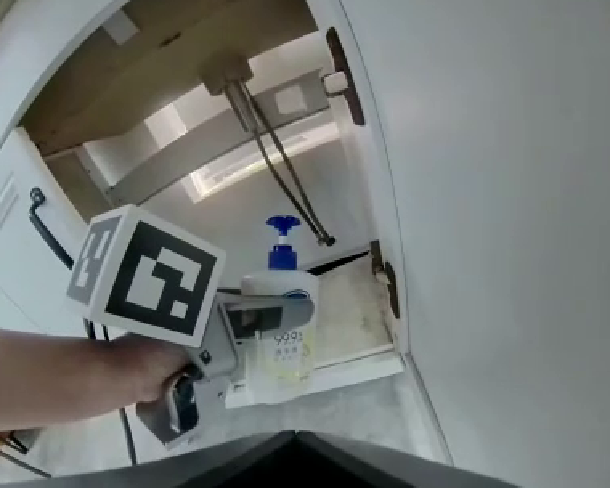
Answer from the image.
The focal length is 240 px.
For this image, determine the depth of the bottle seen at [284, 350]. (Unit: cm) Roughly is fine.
About 22 centimetres
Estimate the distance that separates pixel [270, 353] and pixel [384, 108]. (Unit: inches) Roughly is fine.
About 9 inches
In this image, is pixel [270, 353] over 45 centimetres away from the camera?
No
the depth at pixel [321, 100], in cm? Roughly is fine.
About 52 centimetres
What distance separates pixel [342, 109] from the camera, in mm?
About 277 millimetres
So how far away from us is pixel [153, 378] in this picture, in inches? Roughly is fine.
About 5 inches
